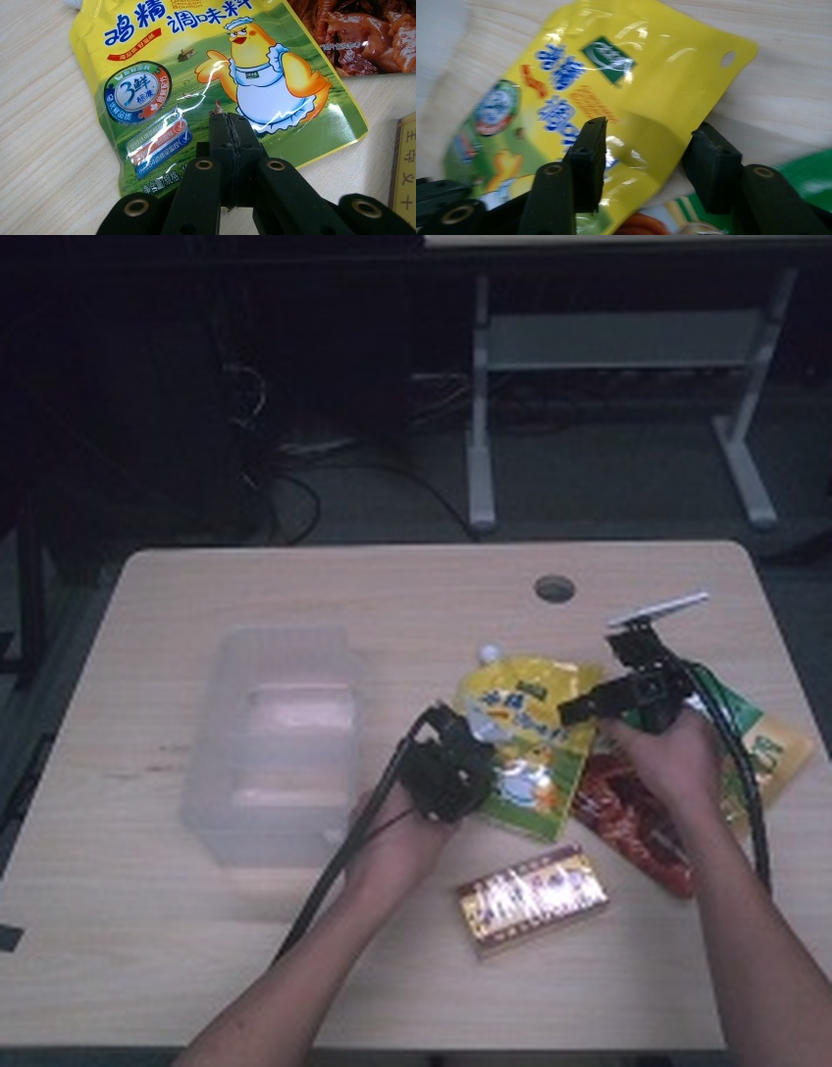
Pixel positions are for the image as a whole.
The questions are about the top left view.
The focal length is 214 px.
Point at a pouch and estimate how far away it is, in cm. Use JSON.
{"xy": [196, 62], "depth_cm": 12.2}
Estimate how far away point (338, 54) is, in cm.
13.4
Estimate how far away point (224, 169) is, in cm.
7.5
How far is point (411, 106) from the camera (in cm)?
12.6
